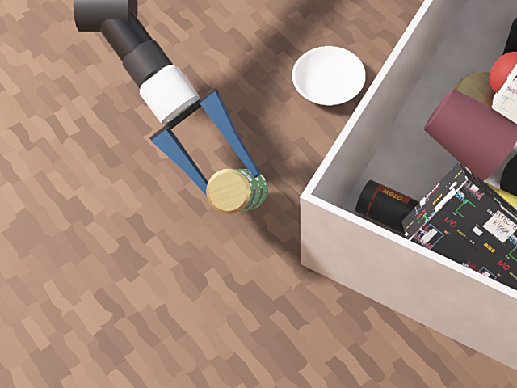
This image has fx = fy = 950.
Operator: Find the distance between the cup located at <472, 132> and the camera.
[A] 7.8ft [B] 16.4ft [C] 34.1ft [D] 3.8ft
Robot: [D] 3.8ft
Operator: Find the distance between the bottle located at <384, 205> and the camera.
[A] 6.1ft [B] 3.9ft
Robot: [B] 3.9ft
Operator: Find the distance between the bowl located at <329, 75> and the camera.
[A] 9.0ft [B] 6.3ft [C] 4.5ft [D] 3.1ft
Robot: [C] 4.5ft
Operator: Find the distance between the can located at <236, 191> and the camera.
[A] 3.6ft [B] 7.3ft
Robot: [A] 3.6ft
